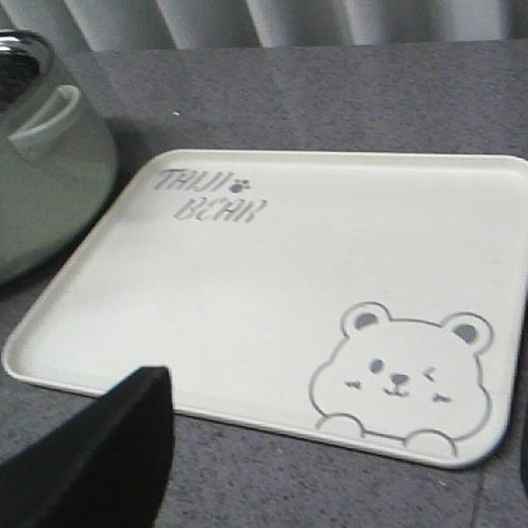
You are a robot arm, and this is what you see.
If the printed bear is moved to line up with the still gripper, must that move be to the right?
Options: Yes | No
No
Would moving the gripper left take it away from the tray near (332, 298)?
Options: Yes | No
No
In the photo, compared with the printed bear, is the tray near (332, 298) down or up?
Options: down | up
up
